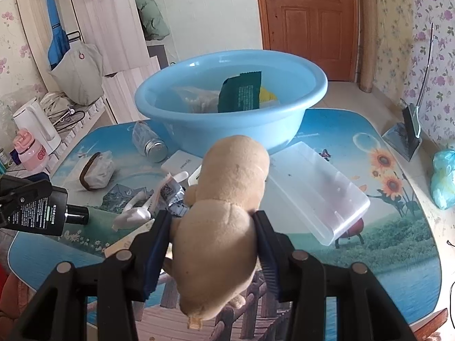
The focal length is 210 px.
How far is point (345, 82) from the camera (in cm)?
152.4
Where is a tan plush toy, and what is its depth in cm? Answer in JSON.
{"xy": [211, 266], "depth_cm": 8.3}
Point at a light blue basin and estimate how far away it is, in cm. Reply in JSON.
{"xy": [295, 79], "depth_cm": 27.6}
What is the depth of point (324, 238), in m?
0.153
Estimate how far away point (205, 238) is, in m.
0.090
